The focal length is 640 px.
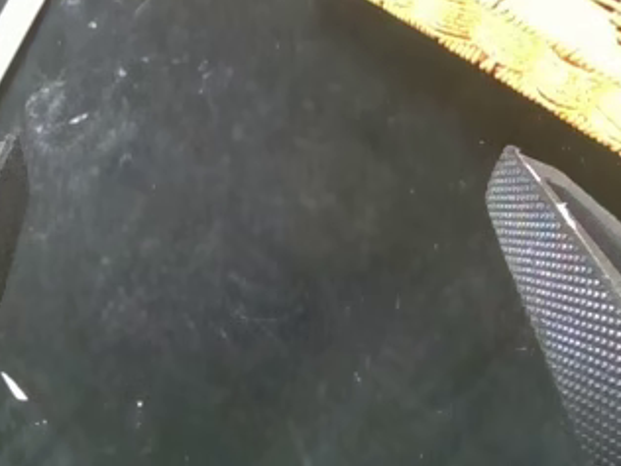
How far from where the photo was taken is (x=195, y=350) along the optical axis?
307mm

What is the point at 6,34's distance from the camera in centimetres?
36.0

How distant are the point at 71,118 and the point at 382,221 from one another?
18.3cm

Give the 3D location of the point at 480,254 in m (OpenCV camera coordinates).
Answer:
(0.071, 0.009, 0.287)

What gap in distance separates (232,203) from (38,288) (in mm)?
118

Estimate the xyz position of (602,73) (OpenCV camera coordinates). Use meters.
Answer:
(0.095, -0.053, 0.224)

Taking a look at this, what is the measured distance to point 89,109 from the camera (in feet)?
1.128

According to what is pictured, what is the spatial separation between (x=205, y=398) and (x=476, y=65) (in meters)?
0.198

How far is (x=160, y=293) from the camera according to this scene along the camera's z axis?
31.6 centimetres

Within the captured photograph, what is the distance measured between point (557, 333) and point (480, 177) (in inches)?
7.58

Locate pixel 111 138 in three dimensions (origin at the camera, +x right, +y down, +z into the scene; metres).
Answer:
(-0.109, -0.052, 0.338)

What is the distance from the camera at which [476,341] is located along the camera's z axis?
0.923 ft

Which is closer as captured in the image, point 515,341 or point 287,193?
point 515,341

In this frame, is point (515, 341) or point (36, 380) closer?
point (515, 341)

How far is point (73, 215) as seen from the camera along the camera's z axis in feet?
1.096

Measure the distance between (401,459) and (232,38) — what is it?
218 millimetres

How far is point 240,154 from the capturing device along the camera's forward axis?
320mm

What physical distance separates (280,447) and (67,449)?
0.362 ft

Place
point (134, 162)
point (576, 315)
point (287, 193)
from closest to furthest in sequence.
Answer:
point (576, 315) → point (287, 193) → point (134, 162)

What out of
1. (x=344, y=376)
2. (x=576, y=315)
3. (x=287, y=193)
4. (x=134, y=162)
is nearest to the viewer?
(x=576, y=315)

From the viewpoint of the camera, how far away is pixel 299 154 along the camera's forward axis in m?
0.313

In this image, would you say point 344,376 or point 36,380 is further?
point 36,380

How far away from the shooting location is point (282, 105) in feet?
1.048
